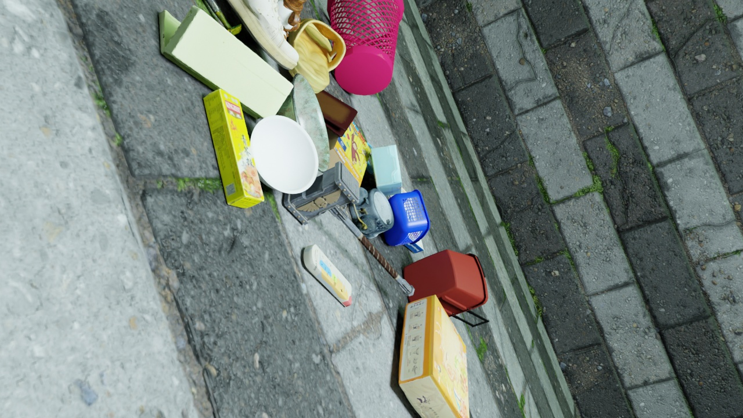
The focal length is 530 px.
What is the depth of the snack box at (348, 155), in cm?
97.7
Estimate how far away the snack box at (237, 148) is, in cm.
66.3
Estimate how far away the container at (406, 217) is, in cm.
105.9
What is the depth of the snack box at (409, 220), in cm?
122.2
